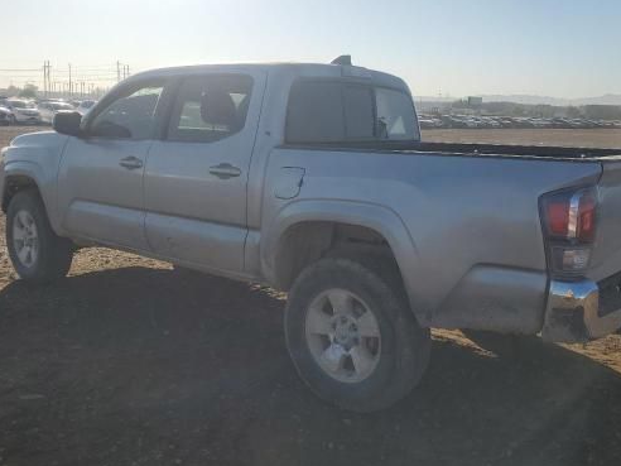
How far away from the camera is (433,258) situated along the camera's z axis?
3229 millimetres

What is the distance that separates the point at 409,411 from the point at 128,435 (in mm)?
1491

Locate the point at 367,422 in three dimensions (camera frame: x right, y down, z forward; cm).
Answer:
(31, 101, 356)

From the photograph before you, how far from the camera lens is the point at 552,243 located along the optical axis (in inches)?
116

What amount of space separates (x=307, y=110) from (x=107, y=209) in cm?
184

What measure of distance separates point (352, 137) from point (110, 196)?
1.90 meters

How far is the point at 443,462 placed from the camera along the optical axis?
3145 millimetres

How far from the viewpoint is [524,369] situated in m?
4.33

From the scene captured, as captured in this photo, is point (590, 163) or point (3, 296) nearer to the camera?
point (590, 163)

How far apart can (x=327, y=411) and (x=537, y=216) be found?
159 centimetres

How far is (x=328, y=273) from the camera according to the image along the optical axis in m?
3.69

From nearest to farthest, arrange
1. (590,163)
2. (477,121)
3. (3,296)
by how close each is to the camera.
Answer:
(590,163)
(3,296)
(477,121)

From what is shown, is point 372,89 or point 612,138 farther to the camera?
point 612,138

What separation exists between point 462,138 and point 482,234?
122ft

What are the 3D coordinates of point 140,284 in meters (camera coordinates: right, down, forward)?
(-1.56, 0.48, 6.23)

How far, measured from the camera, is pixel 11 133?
32695mm

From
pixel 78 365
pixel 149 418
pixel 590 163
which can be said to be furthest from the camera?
pixel 78 365

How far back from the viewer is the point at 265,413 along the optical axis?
365 centimetres

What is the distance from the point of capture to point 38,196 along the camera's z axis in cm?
606

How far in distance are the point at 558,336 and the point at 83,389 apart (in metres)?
2.65

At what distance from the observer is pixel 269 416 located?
362cm

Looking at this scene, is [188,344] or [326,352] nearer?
[326,352]

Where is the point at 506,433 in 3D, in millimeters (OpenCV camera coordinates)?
(1021, 1044, 3439)
